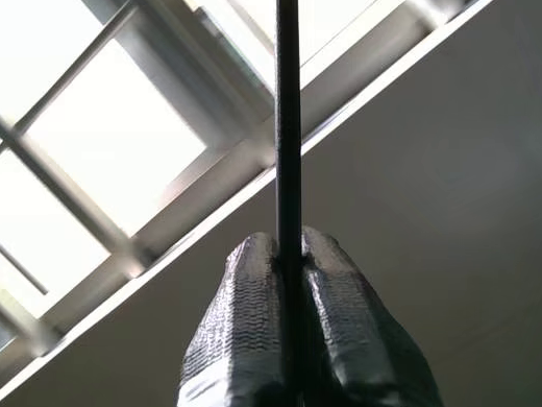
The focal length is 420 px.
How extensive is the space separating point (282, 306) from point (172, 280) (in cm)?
32.4

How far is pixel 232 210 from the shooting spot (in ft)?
1.188

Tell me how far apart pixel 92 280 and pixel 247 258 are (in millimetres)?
426

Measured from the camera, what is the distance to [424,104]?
337 millimetres

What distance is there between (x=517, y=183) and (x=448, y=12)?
0.509 ft

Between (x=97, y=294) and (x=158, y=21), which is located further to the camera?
(x=97, y=294)

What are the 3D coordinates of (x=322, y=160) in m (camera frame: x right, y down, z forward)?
(0.041, -0.035, 0.348)

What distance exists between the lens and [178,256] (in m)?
0.370

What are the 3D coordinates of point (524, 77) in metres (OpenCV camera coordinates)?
(0.191, -0.095, 0.332)

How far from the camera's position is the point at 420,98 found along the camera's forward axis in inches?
13.24

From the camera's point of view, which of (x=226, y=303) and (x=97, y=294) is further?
(x=97, y=294)

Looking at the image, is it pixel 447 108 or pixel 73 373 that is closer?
pixel 447 108

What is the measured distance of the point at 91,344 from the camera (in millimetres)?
390

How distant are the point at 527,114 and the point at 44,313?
51.7 centimetres

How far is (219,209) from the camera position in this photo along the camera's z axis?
421 millimetres

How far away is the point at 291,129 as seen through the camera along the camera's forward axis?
0.084 meters

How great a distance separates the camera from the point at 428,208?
358 millimetres
